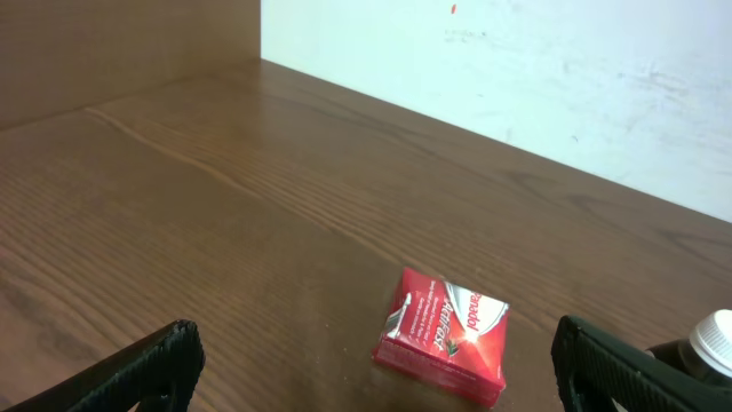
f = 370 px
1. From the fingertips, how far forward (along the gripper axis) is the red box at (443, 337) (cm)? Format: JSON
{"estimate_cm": 11.4}
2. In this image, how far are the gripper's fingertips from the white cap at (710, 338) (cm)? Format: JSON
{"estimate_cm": 20.4}
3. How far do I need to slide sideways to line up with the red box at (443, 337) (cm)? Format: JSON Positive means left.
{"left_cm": -5.0}
